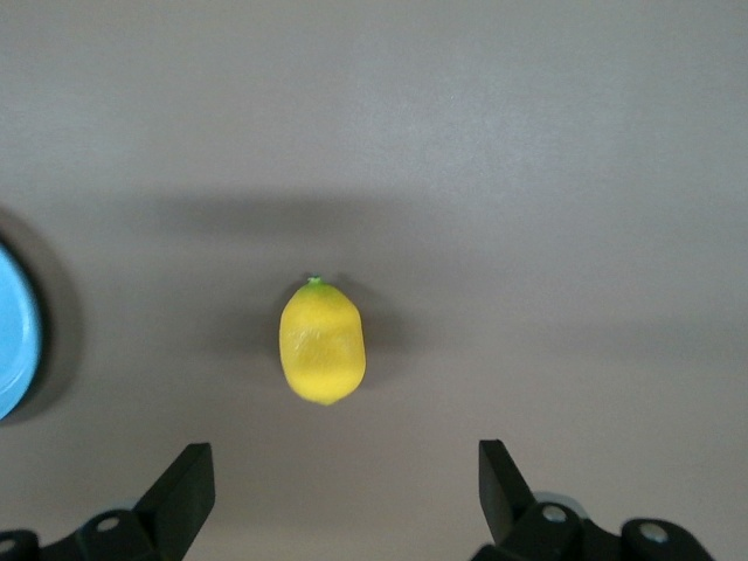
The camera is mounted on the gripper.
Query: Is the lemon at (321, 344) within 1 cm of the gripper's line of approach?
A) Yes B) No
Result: B)
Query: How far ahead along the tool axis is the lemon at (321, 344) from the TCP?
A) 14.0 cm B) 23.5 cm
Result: A)
